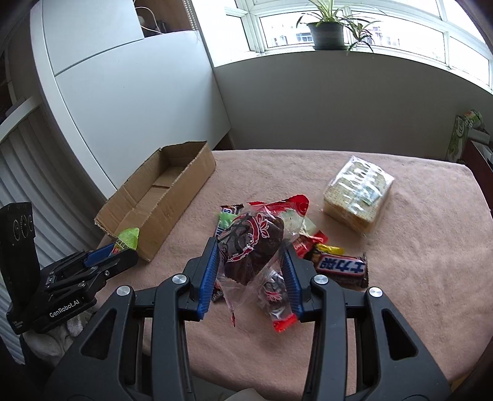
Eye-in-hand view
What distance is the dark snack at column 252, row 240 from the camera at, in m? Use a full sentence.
The scene depth at the dark snack at column 252, row 240 is 0.098 m.

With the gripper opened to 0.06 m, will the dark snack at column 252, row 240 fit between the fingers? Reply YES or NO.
YES.

